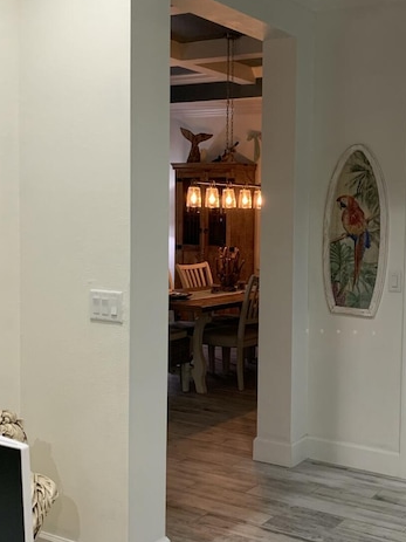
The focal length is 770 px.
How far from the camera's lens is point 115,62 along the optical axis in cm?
292

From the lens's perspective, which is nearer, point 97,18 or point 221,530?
point 97,18

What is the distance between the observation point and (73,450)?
318 cm

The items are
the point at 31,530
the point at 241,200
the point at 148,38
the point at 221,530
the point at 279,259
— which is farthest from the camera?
the point at 241,200

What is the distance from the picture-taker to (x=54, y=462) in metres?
3.25

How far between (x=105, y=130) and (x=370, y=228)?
75.1 inches

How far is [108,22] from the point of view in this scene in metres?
2.93

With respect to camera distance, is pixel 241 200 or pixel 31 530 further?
pixel 241 200

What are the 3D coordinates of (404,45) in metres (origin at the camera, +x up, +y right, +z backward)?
(1.24, 1.11, -4.14)

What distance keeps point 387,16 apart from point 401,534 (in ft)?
8.95

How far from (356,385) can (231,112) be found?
5686 millimetres

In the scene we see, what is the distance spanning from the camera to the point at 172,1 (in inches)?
146

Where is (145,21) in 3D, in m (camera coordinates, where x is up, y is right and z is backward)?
(0.94, -0.21, -2.94)

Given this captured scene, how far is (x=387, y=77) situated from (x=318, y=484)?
2294mm

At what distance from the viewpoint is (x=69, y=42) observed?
3059 millimetres

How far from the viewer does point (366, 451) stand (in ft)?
14.4

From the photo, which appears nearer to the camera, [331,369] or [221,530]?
[221,530]

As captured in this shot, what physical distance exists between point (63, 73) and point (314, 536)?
2.32 m

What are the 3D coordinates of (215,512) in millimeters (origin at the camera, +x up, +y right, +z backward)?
(-1203, 66, -3826)

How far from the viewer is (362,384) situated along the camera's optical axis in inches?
173

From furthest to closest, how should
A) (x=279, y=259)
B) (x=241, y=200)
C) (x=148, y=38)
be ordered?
(x=241, y=200) > (x=279, y=259) > (x=148, y=38)

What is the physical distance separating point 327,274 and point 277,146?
2.63 feet

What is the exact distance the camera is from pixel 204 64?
23.8ft
